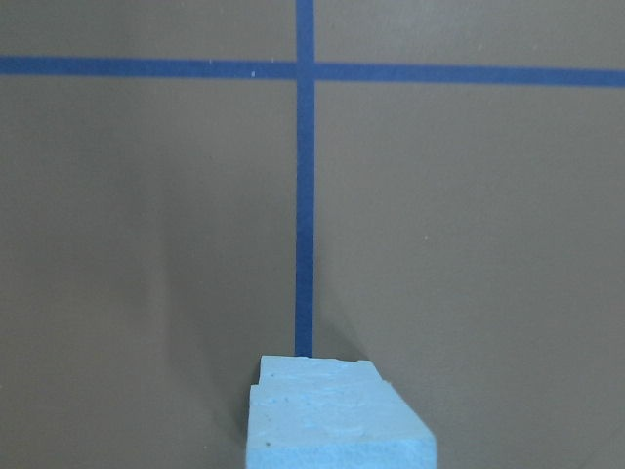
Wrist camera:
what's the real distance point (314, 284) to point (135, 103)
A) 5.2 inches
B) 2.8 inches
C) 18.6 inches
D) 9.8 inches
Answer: A
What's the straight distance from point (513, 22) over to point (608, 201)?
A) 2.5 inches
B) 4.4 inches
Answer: B
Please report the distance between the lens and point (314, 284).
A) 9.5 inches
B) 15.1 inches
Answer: A
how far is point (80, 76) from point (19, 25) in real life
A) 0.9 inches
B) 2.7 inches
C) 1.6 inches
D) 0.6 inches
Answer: C
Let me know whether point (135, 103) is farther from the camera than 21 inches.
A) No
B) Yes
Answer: A
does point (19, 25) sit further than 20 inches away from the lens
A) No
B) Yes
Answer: A
